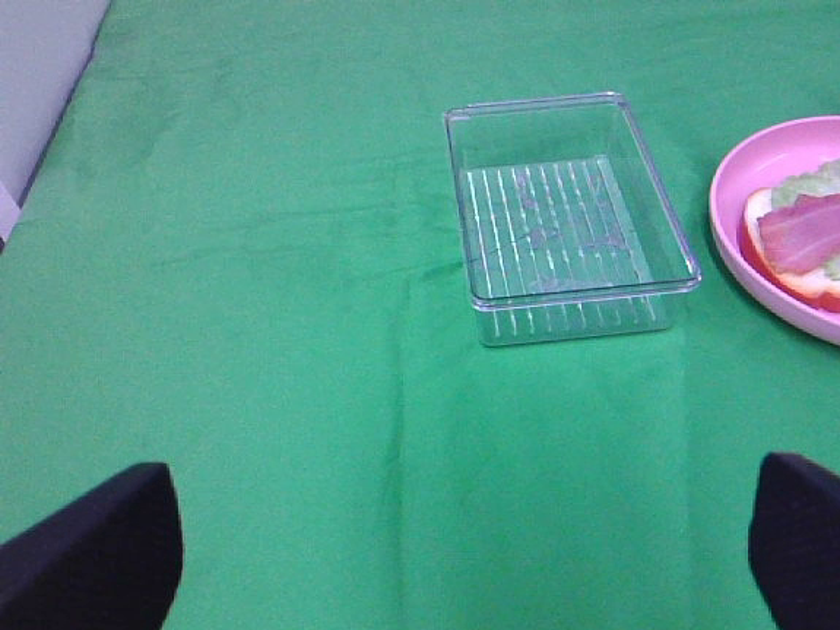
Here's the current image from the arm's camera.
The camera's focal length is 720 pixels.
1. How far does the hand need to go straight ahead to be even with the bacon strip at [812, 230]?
Approximately 13.5 in
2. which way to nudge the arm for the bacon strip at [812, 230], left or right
Right
